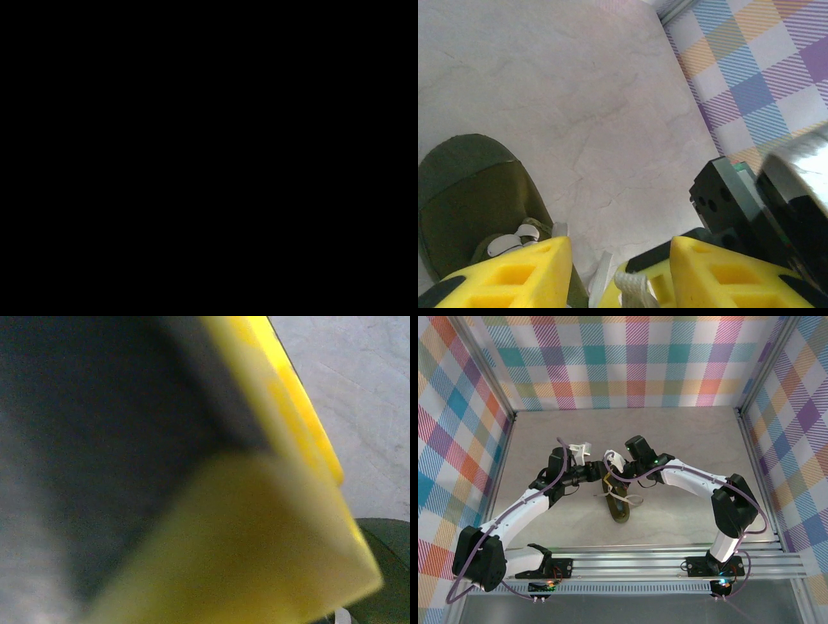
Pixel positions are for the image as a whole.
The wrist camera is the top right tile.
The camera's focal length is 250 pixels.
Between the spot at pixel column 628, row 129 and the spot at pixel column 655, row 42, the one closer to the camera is the spot at pixel column 628, row 129.
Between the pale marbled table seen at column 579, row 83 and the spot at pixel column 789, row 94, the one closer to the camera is the pale marbled table seen at column 579, row 83.
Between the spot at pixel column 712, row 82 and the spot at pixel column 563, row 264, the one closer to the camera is the spot at pixel column 563, row 264.
